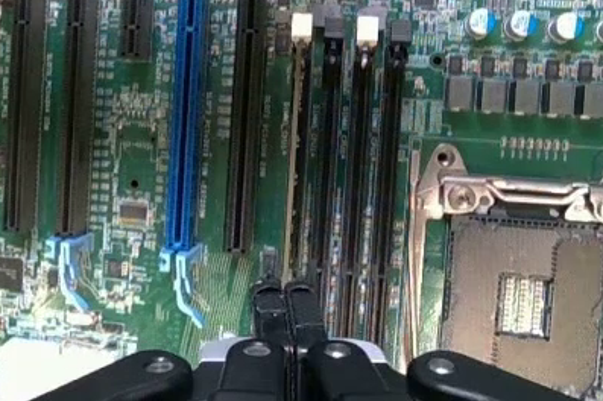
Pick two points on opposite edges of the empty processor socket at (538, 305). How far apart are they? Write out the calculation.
Real size ≈ 4.9 cm
Endpoints: (446, 294), (602, 313)
Apparent size = √((602 − 446)² + (313 − 294)²) = 157 px
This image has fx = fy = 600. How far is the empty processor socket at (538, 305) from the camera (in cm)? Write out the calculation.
Depth = focal length × real size ÷ apparent size = 600 × 4.9 ÷ 157 = 18.7 cm
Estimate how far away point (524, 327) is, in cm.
19.6
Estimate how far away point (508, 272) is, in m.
0.196
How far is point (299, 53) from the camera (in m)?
0.185
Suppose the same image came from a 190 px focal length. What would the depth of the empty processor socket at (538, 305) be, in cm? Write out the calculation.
Depth = focal length × real size ÷ apparent size = 190 × 4.9 ÷ 157 = 5.9 cm
